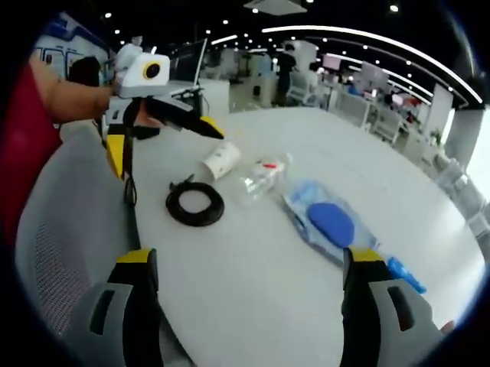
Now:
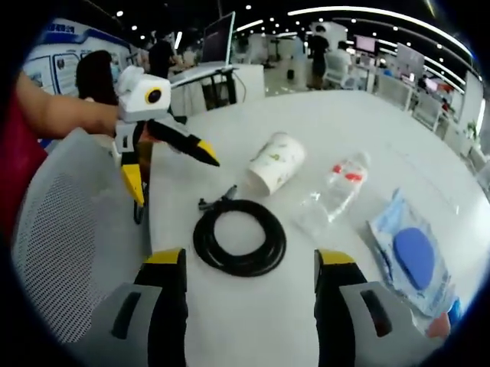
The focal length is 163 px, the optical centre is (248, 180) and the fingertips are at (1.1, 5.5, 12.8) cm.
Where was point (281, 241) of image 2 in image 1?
[221, 206]
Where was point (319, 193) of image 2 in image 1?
[245, 177]
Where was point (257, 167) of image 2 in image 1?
[207, 161]
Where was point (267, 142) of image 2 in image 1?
[215, 146]
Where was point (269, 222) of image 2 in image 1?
[214, 194]
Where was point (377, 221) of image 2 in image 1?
[289, 195]
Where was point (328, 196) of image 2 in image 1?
[252, 179]
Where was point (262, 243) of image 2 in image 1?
[209, 206]
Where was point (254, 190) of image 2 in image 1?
[205, 176]
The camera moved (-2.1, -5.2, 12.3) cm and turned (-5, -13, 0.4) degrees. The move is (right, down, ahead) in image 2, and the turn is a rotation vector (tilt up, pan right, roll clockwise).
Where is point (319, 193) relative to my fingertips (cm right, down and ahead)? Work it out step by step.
Match in image 1: (245, 177)
Lens distortion: too large to triangulate
Estimated depth ≈ 18.6 cm
Right of the camera ≈ 8.7 cm
Down from the camera ≈ 1.6 cm
From the fingertips = (right, down, depth) − fingertips = (8.7, 1.6, 18.6) − (1.1, 5.5, 12.8) = (7.6, -3.9, 5.8) cm
Between the fingers? no
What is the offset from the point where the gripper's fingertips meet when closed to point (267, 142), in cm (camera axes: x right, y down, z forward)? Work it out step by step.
Match in image 1: (215, 146)
Lens distortion: too large to triangulate
Estimated depth ≈ 23.6 cm
Right of the camera = (x − centre x) × depth / focal length = (267 − 248) × 23.6 / 163 = 2.8 cm
Down from the camera = (y − centre y) × depth / focal length = (142 − 180) × 23.6 / 163 = -5.5 cm
From the fingertips = (right, down, depth) − fingertips = (2.8, -5.5, 23.6) − (1.1, 5.5, 12.8) = (1.7, -11.0, 10.8) cm
Between the fingers? no
